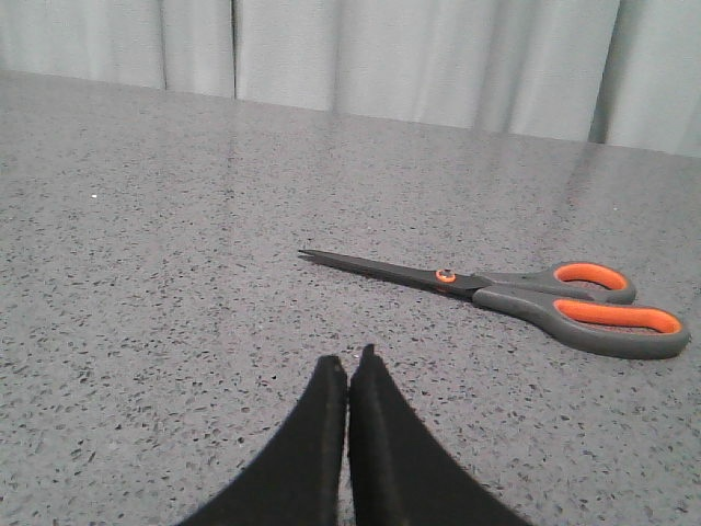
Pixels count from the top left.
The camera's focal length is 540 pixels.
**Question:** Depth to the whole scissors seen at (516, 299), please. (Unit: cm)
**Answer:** 27.5 centimetres, roughly.

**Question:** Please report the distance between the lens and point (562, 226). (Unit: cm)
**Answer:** Roughly 39.3 centimetres from the viewpoint.

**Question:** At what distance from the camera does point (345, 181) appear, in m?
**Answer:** Somewhere near 0.411 metres.

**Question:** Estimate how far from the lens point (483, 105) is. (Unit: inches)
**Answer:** It's about 23.4 inches away.

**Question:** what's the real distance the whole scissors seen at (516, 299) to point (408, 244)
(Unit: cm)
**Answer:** About 8.1 centimetres apart.

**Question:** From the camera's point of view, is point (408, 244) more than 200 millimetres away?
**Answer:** Yes

